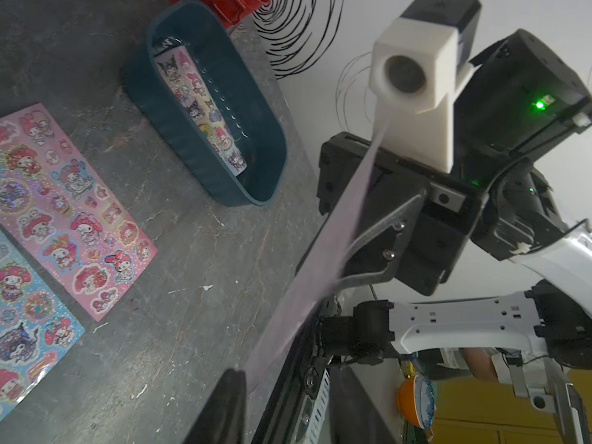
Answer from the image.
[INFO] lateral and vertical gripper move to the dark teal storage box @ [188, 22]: left: 126 millimetres; up: 87 millimetres
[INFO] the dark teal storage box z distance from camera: 420 millimetres
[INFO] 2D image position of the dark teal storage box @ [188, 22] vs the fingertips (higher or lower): higher
